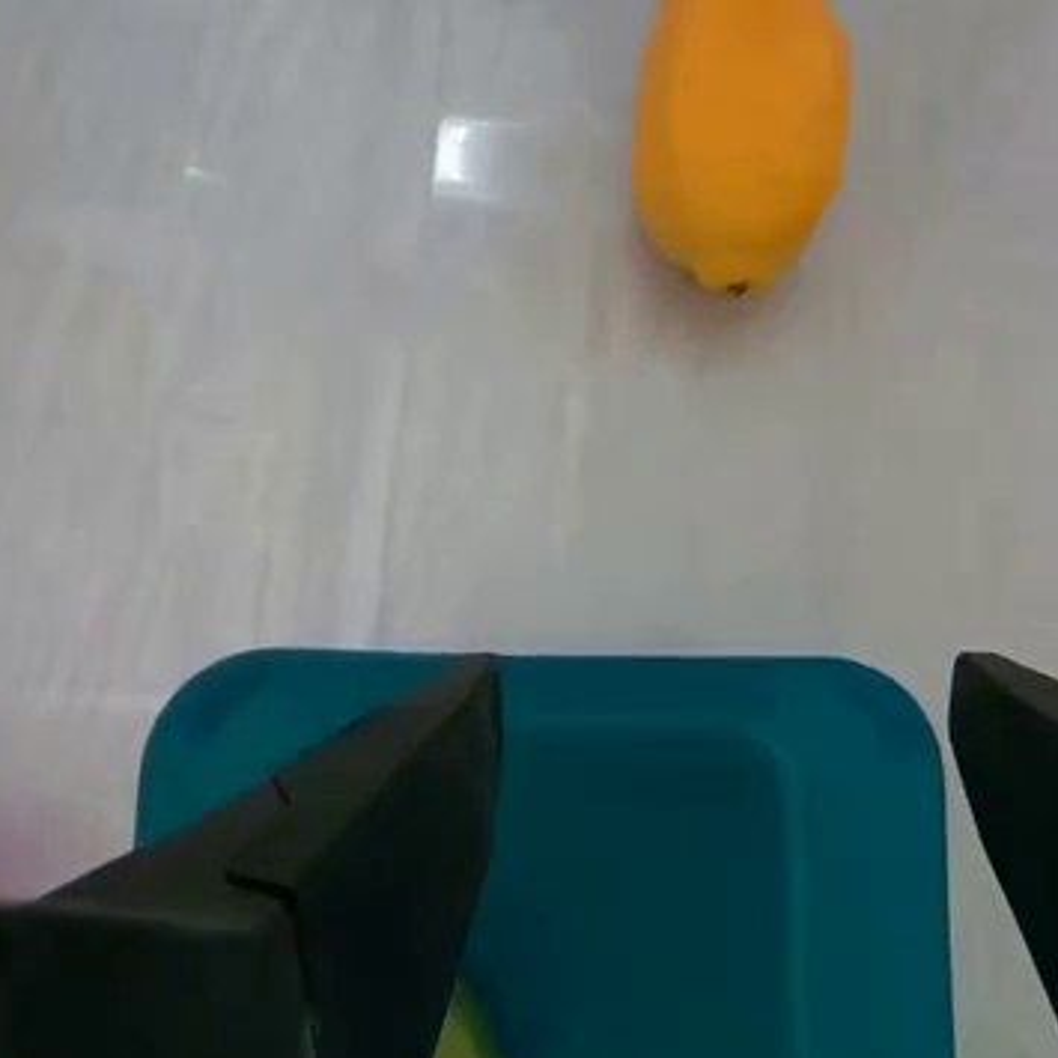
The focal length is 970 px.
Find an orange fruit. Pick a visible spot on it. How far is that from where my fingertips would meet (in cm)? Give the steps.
Where the fingertips would meet: at (729, 715), depth ≈ 11.0 cm
Orange fruit: at (740, 135), depth ≈ 20.1 cm
Forward = object depth - fingertip depth = 20.1 - 11.0 = 9.1 cm
Right of the fingertips ≈ 1.1 cm
Down from the fingertips ≈ -10.5 cm
Total distance = √(forward² + right² + down²) = √(9.1² + 1.1² + (-10.5)²) = 13.9 cm
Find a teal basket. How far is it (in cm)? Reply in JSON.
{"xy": [692, 865], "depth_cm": 21.3}
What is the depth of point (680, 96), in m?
0.20
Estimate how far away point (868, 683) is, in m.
0.16
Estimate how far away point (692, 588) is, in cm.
22.7
